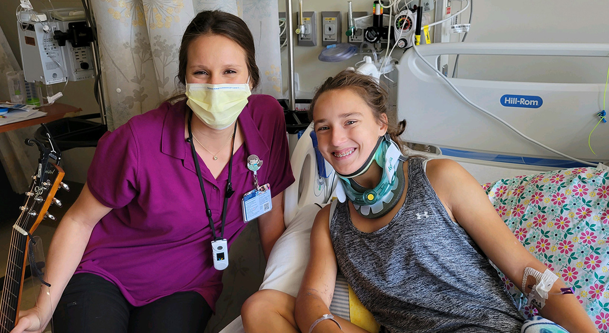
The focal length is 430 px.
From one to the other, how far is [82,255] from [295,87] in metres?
1.93

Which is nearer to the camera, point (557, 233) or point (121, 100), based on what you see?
point (557, 233)

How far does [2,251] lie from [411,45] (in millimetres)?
2976

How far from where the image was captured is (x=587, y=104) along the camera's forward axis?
5.30ft

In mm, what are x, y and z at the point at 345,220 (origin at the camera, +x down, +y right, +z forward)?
(169, 127, 1349)

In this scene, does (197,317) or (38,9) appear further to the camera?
(38,9)

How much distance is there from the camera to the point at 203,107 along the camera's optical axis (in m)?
1.31

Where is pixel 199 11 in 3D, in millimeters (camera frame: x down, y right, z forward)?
(-698, -473, 1943)

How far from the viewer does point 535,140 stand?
5.70ft

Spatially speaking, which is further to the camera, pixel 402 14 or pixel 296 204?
pixel 402 14

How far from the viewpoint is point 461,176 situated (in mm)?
1175

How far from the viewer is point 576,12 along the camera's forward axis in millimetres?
2240

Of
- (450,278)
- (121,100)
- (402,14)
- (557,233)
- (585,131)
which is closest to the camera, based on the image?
(450,278)

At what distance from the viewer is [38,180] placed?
1.14 metres

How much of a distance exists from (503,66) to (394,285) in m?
1.83

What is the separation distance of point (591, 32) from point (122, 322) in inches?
99.7

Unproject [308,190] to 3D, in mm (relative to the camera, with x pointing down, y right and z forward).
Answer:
(97, 14, 1712)

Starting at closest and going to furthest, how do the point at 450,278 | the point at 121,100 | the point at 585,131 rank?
the point at 450,278 < the point at 585,131 < the point at 121,100

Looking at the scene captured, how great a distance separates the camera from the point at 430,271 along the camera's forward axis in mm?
1167

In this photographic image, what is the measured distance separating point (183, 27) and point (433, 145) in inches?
47.4

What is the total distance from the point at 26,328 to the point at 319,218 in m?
0.85

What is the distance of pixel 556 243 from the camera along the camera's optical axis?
136cm

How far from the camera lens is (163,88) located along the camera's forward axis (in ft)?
6.07
